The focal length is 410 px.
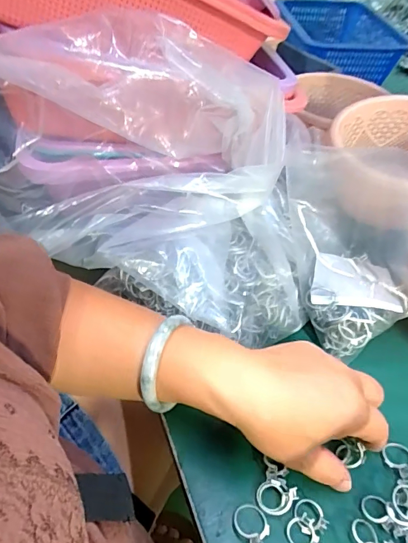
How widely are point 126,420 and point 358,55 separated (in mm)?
680

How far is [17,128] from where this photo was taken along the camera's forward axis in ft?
0.987

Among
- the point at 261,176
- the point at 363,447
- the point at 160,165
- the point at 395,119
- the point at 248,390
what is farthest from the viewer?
the point at 395,119

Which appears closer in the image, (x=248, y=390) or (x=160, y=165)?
(x=248, y=390)

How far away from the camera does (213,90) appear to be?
29.8 cm

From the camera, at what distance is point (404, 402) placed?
1.118ft

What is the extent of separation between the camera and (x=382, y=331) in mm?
367

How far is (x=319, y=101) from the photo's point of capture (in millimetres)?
618

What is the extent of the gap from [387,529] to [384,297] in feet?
0.588

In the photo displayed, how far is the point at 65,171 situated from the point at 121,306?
161 mm

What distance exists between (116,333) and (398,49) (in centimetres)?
70.4

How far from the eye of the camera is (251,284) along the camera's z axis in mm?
361

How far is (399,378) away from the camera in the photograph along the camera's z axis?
35.2 centimetres

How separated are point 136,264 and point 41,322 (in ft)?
0.315

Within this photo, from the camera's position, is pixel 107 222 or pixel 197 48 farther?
pixel 107 222

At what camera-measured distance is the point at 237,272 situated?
361 millimetres

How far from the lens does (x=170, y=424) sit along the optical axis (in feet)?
1.028

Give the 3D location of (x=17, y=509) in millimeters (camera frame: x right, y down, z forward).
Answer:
(-69, 88, 145)

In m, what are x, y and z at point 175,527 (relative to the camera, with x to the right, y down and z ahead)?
(-0.054, 0.461, 0.722)

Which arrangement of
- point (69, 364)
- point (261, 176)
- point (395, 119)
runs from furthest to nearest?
1. point (395, 119)
2. point (261, 176)
3. point (69, 364)

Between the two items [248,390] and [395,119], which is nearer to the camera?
[248,390]

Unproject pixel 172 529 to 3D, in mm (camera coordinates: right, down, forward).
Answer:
(-57, 453, 701)

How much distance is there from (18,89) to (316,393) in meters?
0.282
